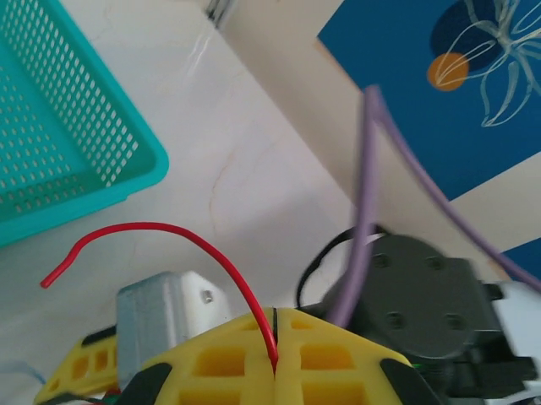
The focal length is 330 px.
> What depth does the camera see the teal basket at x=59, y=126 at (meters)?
I'd say 0.393 m.
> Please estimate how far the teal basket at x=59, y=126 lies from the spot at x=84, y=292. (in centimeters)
Estimated: 20.3 cm.
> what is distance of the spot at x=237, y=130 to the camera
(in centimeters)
Looks like 58.0 cm.
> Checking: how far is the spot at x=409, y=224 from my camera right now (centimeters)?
The depth is 67.2 cm.
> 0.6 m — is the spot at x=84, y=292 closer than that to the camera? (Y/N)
Y.
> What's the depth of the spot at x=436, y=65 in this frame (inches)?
That's 21.7 in.
